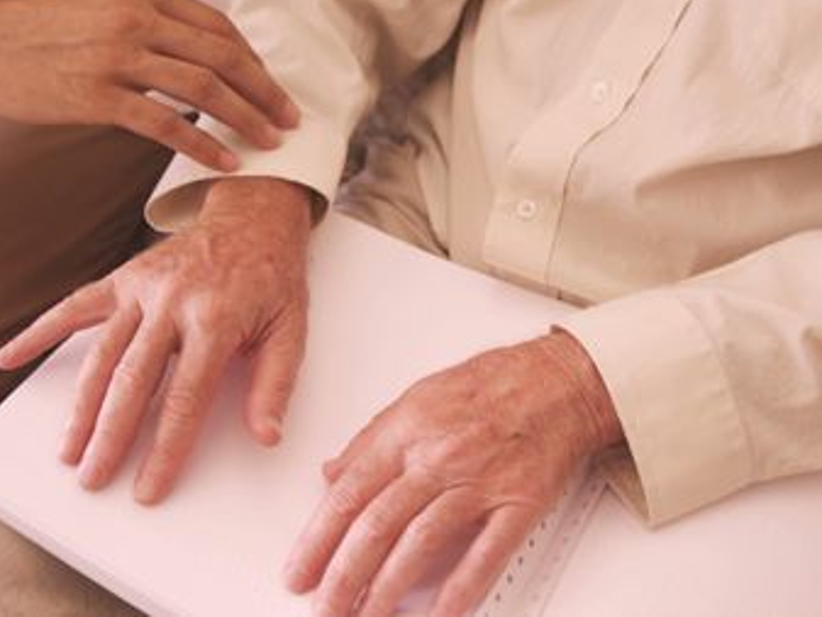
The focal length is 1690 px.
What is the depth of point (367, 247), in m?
0.907
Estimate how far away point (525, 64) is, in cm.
94.7
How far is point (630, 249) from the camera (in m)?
0.894
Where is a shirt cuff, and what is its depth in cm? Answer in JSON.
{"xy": [664, 406], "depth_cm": 78.9}
